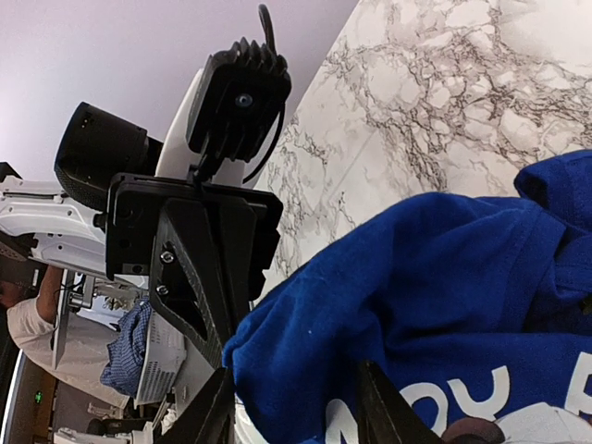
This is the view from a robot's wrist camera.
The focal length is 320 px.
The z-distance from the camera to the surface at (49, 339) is 0.765 m.
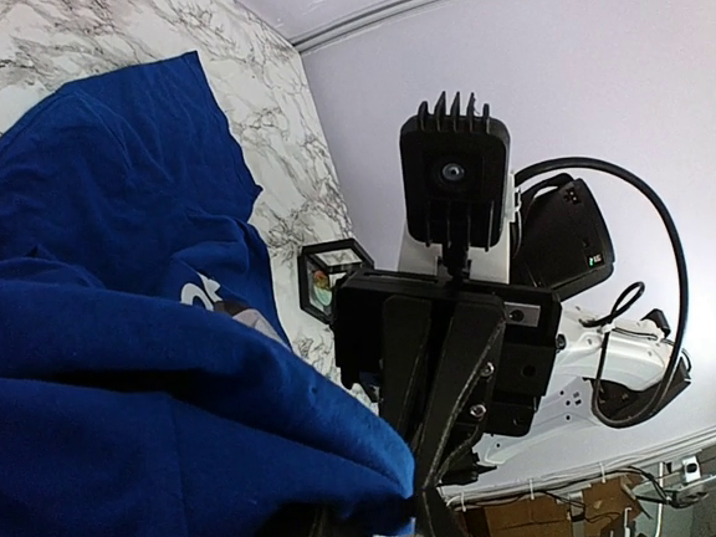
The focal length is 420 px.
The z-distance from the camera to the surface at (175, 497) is 0.069 m.
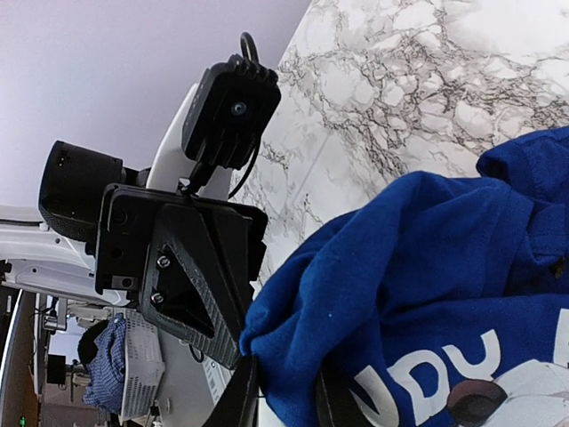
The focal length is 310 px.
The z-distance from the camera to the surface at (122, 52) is 0.451 m.
